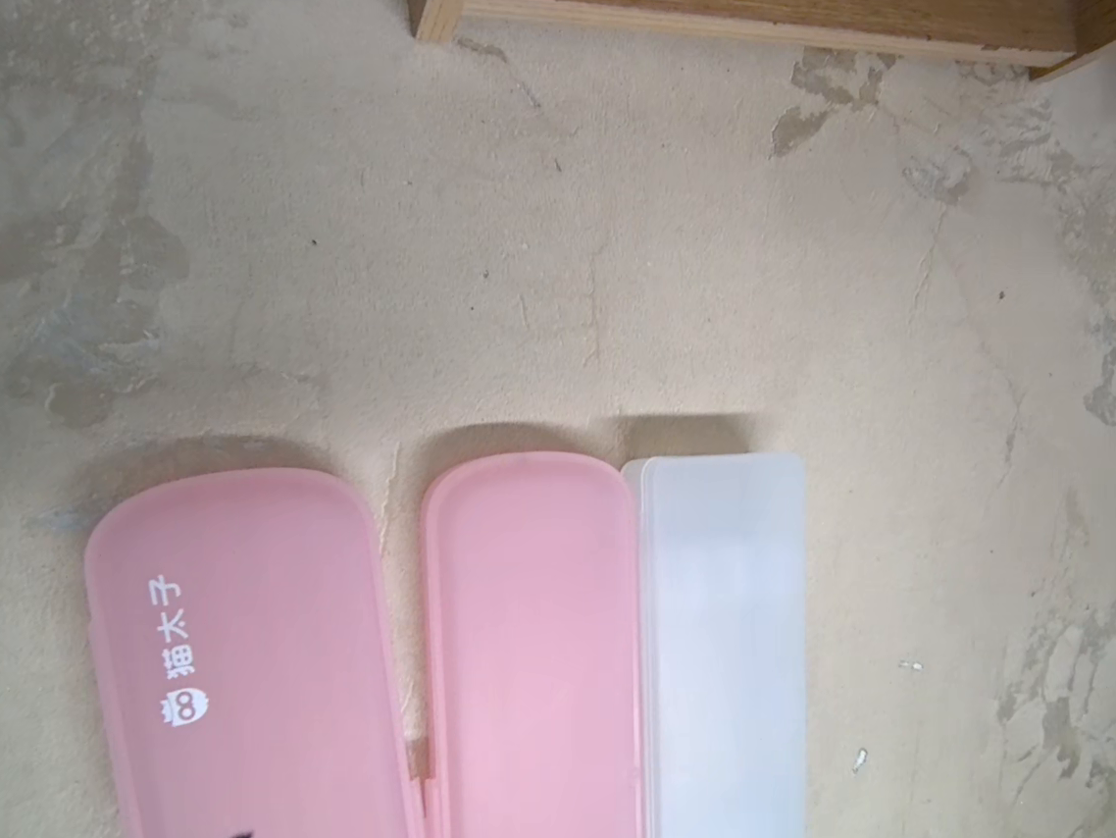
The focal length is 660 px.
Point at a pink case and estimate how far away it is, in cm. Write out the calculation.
Position in the image: (532, 582)
Opposite edges: (425, 784), (642, 780)
Size in the image = sqrt((642 - 425)^2 + (784 - 780)^2) = 217 px
Actual size ≈ 7.9 cm
Distance = focal length * actual size / size in the image = 660 * 7.9 / 217 = 24.0 cm
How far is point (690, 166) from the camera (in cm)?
25.4
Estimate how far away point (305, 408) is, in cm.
20.3
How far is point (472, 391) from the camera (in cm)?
22.4
